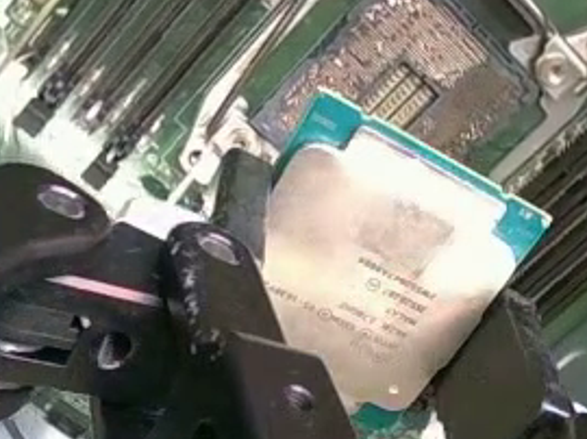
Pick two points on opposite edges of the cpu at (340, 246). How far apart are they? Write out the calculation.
Actual size ≈ 4.1 cm
Endpoints: (269, 205), (474, 324)
Apparent size = √((474 - 269)² + (324 - 205)²) = 237 px
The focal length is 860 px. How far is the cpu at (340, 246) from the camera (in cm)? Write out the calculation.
Depth = focal length × actual size / apparent size = 860 × 4.1 / 237 = 14.9 cm
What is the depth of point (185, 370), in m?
0.095
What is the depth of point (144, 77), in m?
0.223
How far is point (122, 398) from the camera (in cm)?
10.8
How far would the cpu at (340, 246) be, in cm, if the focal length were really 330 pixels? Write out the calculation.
Depth = focal length × actual size / apparent size = 330 × 4.1 / 237 = 5.7 cm
